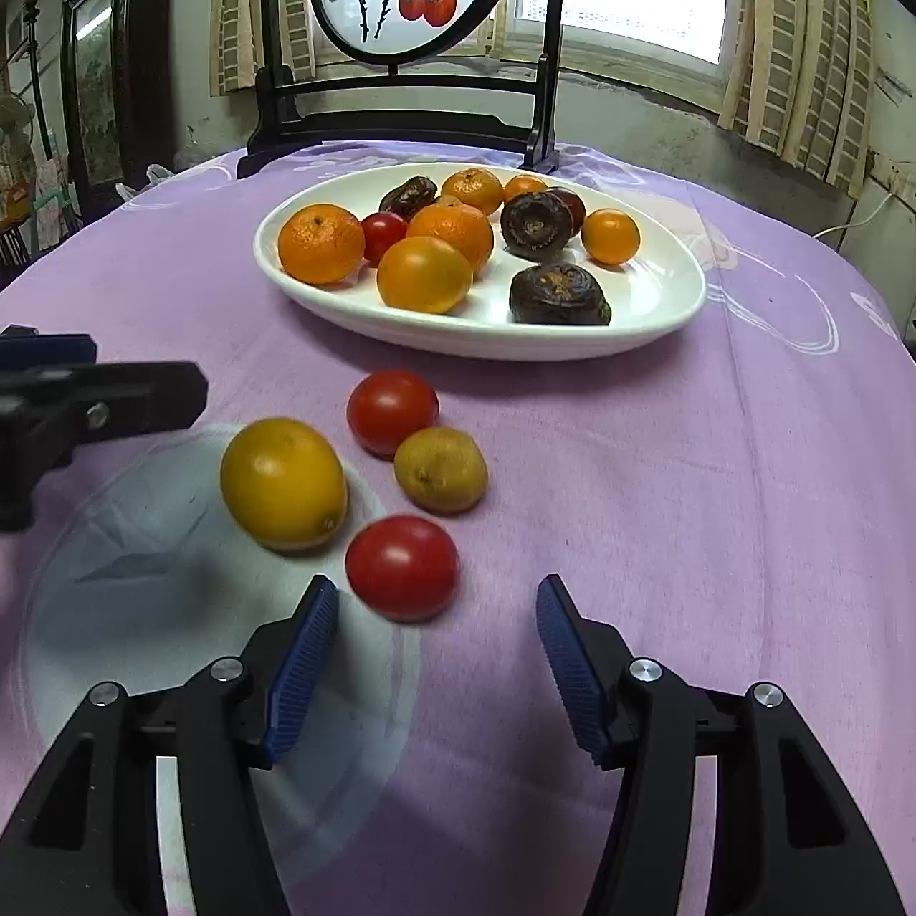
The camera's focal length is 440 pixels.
The yellow-green fruit located at (282, 477), when compared with the purple cloth located at (748, 490) in the photo, sits on the left.
Judged by distance to the camera, the red tomato located at (401, 565) versus the white oval plate located at (656, 293) is closer.
With the red tomato located at (401, 565) as the reference, the purple cloth located at (748, 490) lies to the right in the picture.
the white oval plate located at (656, 293) is the destination; in depth from the camera, the yellow-green fruit located at (282, 477) goes farther
